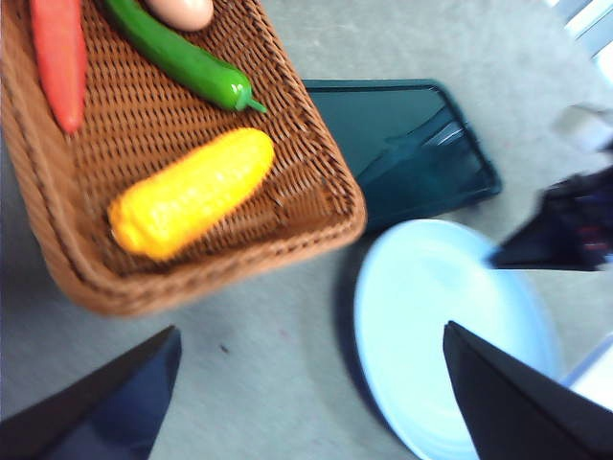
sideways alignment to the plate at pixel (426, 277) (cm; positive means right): +10.1
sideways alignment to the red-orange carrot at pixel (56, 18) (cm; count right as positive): -16.5
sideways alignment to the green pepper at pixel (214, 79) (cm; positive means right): -7.5
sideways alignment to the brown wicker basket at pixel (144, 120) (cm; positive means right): -12.4
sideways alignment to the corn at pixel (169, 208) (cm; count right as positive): -8.2
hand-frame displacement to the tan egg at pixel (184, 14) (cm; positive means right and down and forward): [-10.4, -11.0, +28.0]
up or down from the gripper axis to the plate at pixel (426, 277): down
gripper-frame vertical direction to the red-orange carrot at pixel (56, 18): up
